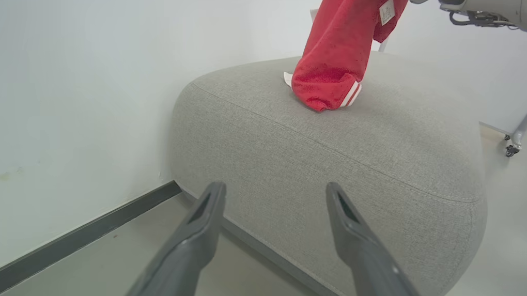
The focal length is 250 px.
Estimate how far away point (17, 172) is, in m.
0.37
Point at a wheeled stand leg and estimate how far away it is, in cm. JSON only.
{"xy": [514, 146], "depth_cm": 133.3}
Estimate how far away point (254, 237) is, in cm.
47.4
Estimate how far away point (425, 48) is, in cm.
137.5
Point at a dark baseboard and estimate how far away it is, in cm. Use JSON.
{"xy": [60, 247], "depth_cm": 47.8}
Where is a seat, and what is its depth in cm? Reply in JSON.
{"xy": [355, 154], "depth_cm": 34.6}
